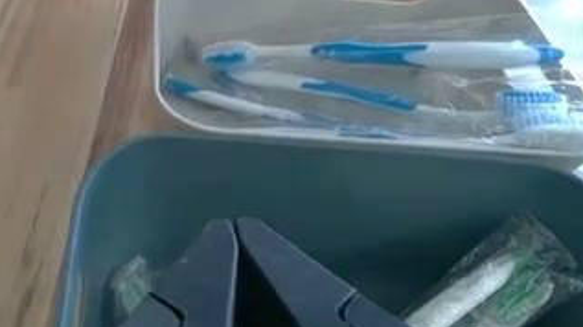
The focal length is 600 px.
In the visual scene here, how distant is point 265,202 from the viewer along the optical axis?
24.3 centimetres

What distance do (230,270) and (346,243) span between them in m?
0.186

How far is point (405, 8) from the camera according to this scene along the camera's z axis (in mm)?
351

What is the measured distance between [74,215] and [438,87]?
0.623 ft

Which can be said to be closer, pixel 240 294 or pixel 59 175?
pixel 240 294

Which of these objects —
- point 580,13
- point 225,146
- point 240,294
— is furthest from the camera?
point 580,13

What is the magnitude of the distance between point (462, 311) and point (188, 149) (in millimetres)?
119

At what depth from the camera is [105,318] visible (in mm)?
230

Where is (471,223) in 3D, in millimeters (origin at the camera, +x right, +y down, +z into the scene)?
(73, 24, 266)

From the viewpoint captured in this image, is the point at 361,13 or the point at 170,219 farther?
the point at 361,13

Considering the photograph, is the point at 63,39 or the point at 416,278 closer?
the point at 416,278

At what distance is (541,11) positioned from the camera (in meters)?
0.364

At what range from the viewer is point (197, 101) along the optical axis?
0.333 metres

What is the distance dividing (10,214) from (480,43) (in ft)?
0.785

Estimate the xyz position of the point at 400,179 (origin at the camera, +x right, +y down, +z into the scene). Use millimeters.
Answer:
(41, 6, 247)

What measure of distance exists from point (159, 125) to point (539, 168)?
18.3 centimetres

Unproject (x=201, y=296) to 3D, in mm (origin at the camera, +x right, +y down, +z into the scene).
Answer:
(-11, 16, 73)

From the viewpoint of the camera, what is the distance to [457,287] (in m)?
0.247

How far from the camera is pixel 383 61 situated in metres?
0.318

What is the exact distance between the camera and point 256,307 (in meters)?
0.084

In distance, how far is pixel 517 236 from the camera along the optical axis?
26.1 cm

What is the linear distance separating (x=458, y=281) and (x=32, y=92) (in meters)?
0.235

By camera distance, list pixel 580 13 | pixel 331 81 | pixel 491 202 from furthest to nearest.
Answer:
1. pixel 580 13
2. pixel 331 81
3. pixel 491 202
